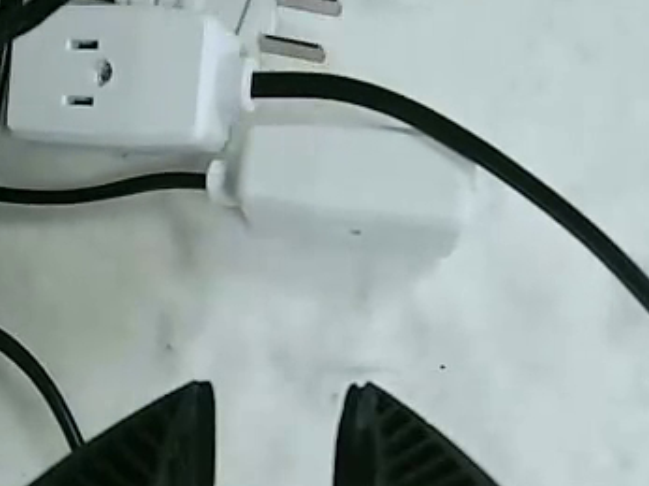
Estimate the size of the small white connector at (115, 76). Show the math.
True size ≈ 5.2 cm
Edges: (11, 67), (248, 88)
Size in the image = √((248 - 11)² + (88 - 67)²) = 238 px
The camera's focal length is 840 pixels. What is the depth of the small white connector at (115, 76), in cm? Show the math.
Distance = focal length × true size / size in the image = 840 × 5.2 / 238 = 18.4 cm
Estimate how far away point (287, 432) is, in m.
0.196
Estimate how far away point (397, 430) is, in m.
0.125
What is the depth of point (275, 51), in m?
0.201
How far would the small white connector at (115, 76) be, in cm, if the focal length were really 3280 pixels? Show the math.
Distance = focal length × true size / size in the image = 3280 × 5.2 / 238 = 71.7 cm
